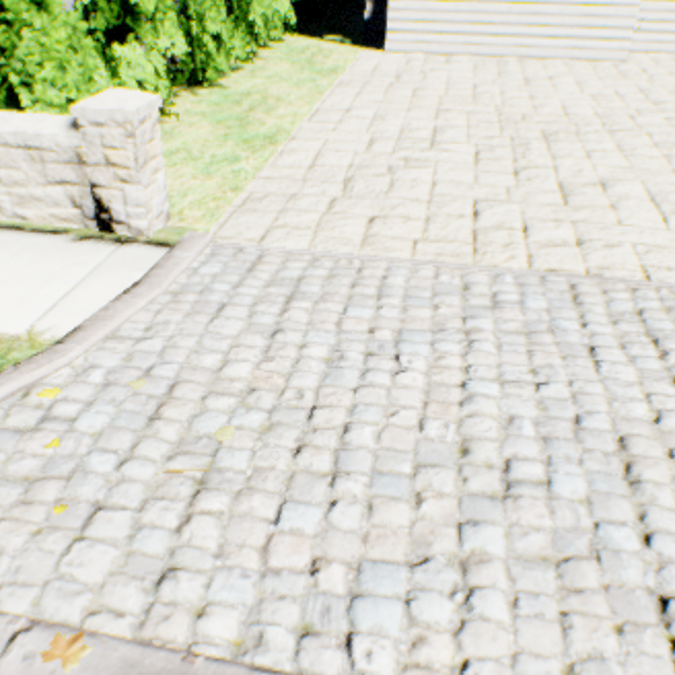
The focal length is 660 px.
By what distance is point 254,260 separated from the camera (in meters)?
4.63

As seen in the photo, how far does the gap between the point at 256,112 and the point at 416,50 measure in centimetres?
510

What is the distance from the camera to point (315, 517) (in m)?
2.56

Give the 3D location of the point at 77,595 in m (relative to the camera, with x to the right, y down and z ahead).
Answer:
(-0.92, 0.91, 2.23)

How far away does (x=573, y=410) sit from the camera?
3162mm

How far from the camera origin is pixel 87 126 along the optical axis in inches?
172

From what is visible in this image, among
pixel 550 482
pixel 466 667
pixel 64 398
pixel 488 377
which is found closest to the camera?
pixel 466 667

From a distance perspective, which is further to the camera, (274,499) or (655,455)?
(655,455)

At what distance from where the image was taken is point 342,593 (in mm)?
2276

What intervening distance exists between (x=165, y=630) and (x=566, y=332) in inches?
108

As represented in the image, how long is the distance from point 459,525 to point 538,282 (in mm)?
2354

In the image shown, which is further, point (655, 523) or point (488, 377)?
point (488, 377)

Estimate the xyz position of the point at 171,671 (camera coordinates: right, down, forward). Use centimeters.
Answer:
(-53, 106, 201)

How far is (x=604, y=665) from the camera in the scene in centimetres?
209

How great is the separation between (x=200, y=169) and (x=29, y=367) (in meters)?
3.54

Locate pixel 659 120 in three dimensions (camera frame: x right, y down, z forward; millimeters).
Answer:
(3913, -2628, 8338)

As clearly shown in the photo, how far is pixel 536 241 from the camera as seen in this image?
506cm

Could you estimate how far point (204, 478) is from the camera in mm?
2727

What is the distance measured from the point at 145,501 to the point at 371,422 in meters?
1.06

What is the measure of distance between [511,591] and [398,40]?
457 inches

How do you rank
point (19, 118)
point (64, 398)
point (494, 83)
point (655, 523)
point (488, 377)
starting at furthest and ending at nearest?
point (494, 83) → point (19, 118) → point (488, 377) → point (64, 398) → point (655, 523)

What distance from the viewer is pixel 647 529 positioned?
8.38ft

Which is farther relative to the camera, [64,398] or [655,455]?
[64,398]
